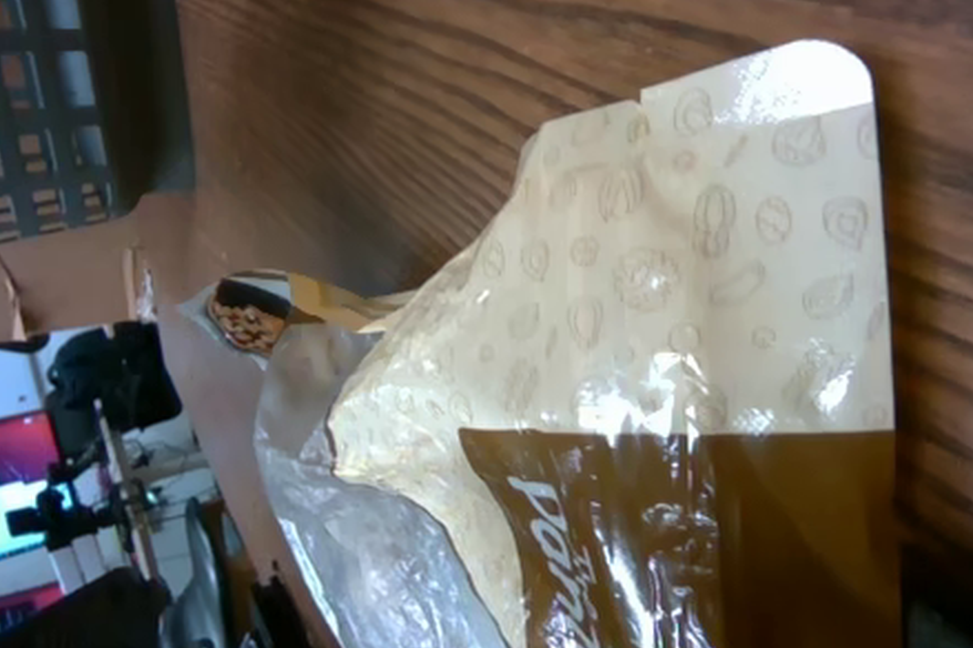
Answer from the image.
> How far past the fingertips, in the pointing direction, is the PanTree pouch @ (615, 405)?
1.1 centimeters
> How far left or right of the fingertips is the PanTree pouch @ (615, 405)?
1.1 centimeters to the right
